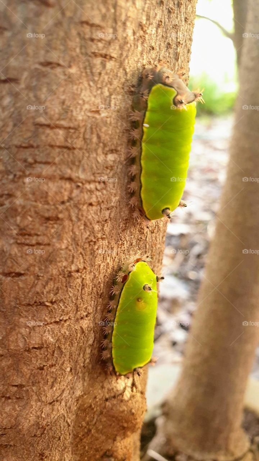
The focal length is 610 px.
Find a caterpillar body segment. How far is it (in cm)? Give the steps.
Position in the image: (160, 141)
Edge pixels: (155, 218), (166, 69)
Span in the image = sqrt((166 - 155)^2 + (218 - 69)^2) = 149 px
Physical span ≈ 2.6 cm
Distance = focal length * physical span / span in the image = 610 * 2.6 / 149 = 10.6 cm
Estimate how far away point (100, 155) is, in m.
0.104
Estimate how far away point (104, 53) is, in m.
0.102
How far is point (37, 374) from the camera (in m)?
0.106
